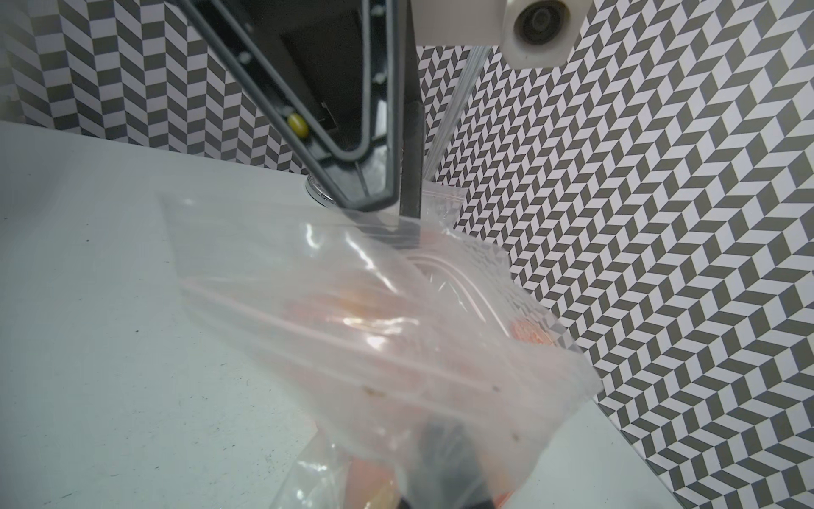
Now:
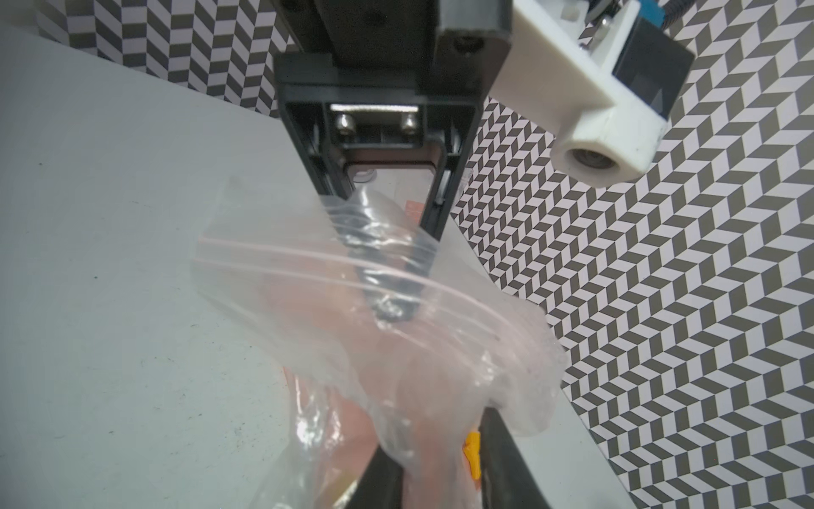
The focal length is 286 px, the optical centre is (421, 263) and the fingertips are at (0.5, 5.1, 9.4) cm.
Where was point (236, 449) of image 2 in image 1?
[268, 475]
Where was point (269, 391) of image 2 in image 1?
[294, 418]
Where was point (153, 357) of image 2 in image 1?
[187, 396]
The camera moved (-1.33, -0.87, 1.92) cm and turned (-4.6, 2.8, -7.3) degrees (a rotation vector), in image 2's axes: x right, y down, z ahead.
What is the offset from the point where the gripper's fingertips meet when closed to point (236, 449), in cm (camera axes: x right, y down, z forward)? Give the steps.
In image 1: (268, 475)
Lens distortion: small, but non-square pixels can throw off triangulation
Estimated depth ≈ 22.3 cm
Right of the camera ≈ -14.6 cm
Down from the camera ≈ 13.6 cm
Offset = (right, down, depth) - fingertips = (-14.6, 13.6, 22.3) - (0.5, 5.1, 9.4) = (-15.1, 8.5, 12.9) cm
Between the fingers? no
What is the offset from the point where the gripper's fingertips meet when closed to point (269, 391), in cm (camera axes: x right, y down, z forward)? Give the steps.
In image 1: (294, 418)
Lens distortion: small, but non-square pixels can throw off triangulation
Estimated depth ≈ 26.1 cm
Right of the camera ≈ -14.0 cm
Down from the camera ≈ 11.0 cm
Offset = (right, down, depth) - fingertips = (-14.0, 11.0, 26.1) - (0.5, 5.1, 9.4) = (-14.5, 5.9, 16.7) cm
Between the fingers? no
